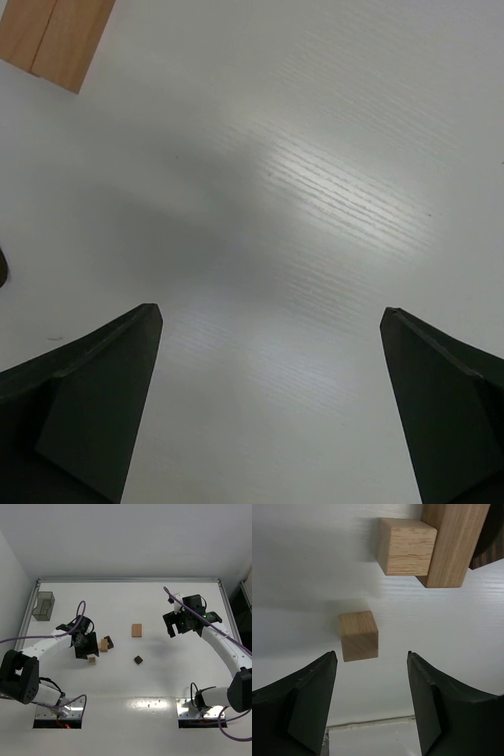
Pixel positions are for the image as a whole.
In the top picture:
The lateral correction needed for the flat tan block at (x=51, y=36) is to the left.
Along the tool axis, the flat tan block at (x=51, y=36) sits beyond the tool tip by 7.0 inches.
